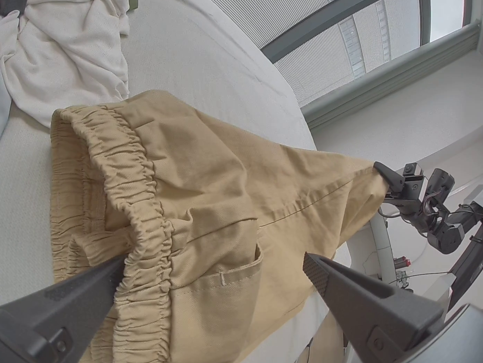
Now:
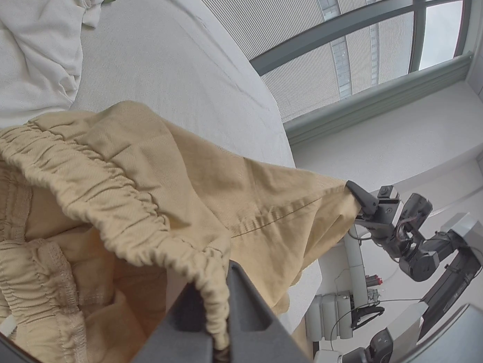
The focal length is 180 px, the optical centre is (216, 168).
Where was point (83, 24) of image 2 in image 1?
[120, 33]
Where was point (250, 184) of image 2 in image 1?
[289, 169]
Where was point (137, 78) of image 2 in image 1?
[173, 79]
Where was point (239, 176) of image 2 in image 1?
[280, 161]
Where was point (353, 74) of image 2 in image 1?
[365, 51]
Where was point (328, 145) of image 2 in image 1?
[347, 127]
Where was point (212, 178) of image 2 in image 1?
[257, 162]
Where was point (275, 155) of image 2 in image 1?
[297, 140]
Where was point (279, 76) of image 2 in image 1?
[291, 61]
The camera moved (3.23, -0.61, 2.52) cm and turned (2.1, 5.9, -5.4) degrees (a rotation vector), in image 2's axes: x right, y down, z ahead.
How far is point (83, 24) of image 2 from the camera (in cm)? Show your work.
In image 1: (120, 33)
Lens distortion: too large to triangulate
Depth by eye ≈ 15.8 cm
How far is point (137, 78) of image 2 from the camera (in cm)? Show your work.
In image 1: (173, 79)
Lens distortion: too large to triangulate
Depth by eye ≈ 21.9 cm
